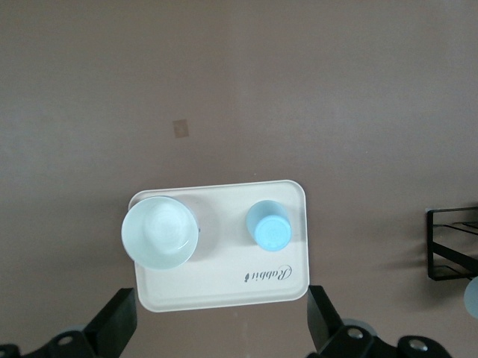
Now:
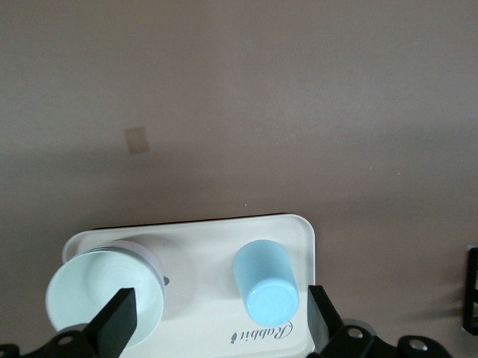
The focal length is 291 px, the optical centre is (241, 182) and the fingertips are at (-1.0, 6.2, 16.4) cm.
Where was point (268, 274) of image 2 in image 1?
[269, 214]
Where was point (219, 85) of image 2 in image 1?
[236, 91]
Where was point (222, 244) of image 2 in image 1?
[239, 202]
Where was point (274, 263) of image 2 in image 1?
[274, 209]
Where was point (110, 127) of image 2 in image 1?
[163, 120]
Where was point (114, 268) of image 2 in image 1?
[163, 217]
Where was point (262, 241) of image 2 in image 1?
[267, 200]
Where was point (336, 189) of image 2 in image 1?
[321, 164]
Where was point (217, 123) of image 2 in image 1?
[235, 117]
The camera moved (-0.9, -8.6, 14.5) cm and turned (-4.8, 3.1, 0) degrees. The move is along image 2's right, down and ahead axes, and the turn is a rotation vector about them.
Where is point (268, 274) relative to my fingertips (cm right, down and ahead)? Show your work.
Match in image 1: (269, 214)
Lens distortion: small
With the camera's turn undone = (269, 214) rotated by (4.8, -3.1, 0) degrees = (253, 189)
Disparity in y = 189 − 274 = -85 px
Pixels from centre = 189 − 182 = 7 px
Depth = (focal length × move down − pixels from centre × move ahead) / disparity = (291 × (-8.6) − 7 × 14.5) / (-85) = (-2502.6 − 101.5) / (-85) = -2604.1 / (-85) = 30.6 cm
Right of the camera = (x − centre x) × depth / focal length = (268 − 241) × 30.6 / 291 = 2.8 cm
Down from the camera = (y − centre y) × depth / focal length = (274 − 182) × 30.6 / 291 = 9.7 cm
From the fingertips = (right, down, depth) − fingertips = (2.8, 9.7, 30.6) − (-1.0, 6.2, 16.4) = (3.8, 3.5, 14.2) cm
Between the fingers? no
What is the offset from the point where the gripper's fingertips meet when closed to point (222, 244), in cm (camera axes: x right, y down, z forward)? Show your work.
Match in image 1: (239, 202)
Lens distortion: small
With the camera's turn undone = (239, 202) rotated by (4.8, -3.1, 0) degrees = (223, 178)
Disparity in y = 178 − 244 = -66 px
Pixels from centre = 178 − 182 = -4 px
Depth = (focal length × move down − pixels from centre × move ahead) / disparity = (291 × (-8.6) − (-4) × 14.5) / (-66) = (-2502.6 − (-58)) / (-66) = -2444.6 / (-66) = 37.0 cm
Right of the camera = (x − centre x) × depth / focal length = (222 − 241) × 37.0 / 291 = -2.4 cm
Down from the camera = (y − centre y) × depth / focal length = (244 − 182) × 37.0 / 291 = 7.9 cm
From the fingertips = (right, down, depth) − fingertips = (-2.4, 7.9, 37.0) − (-1.0, 6.2, 16.4) = (-1.4, 1.7, 20.6) cm
Between the fingers? no
